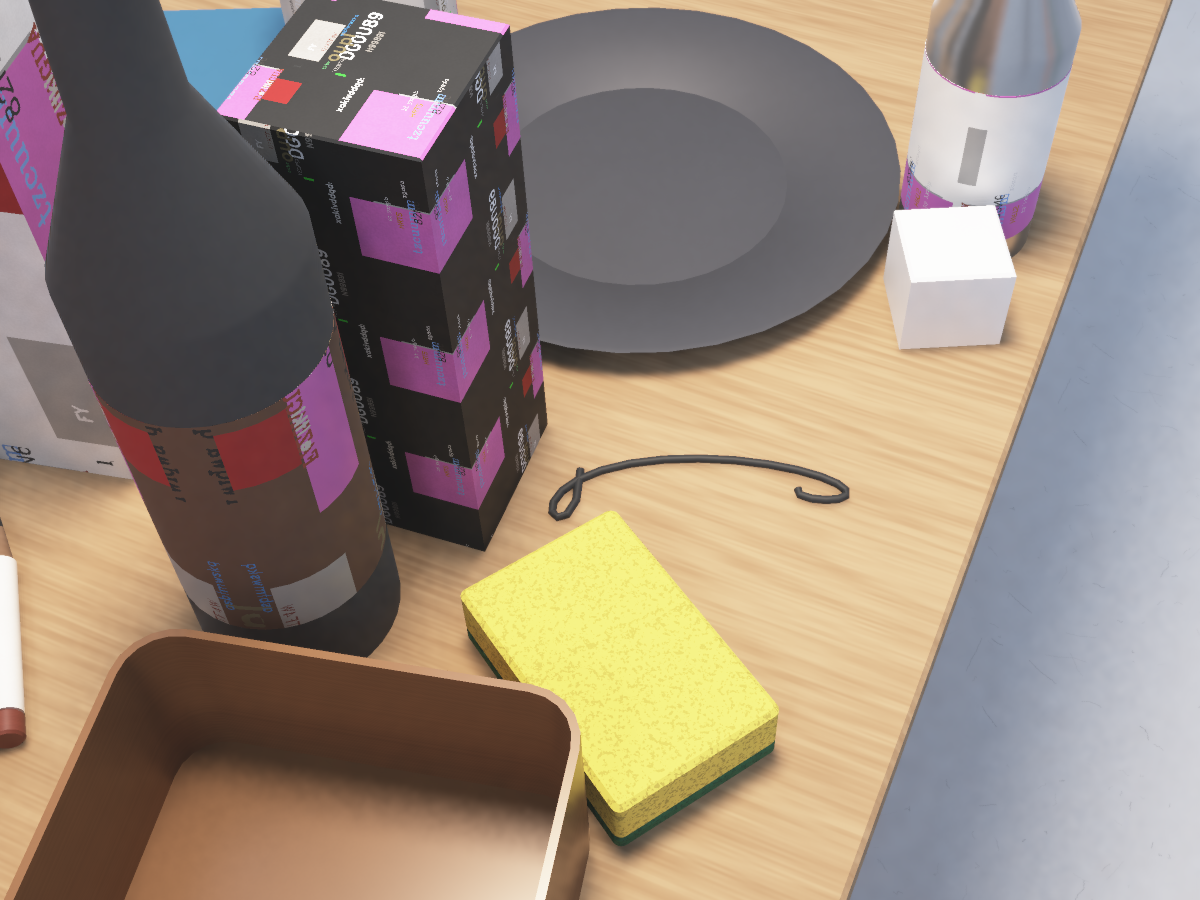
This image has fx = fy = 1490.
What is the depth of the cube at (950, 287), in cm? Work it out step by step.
Real size ≈ 5.8 cm
Edges: (946, 208), (953, 345)
Size in pixels = √((953 - 946)² + (345 - 208)²) = 137 px
Depth = focal length × real size / size in pixels = 1490 × 5.8 / 137 = 63.1 cm
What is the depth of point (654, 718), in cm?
50.4
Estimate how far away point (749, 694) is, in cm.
50.8
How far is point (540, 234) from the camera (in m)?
0.690
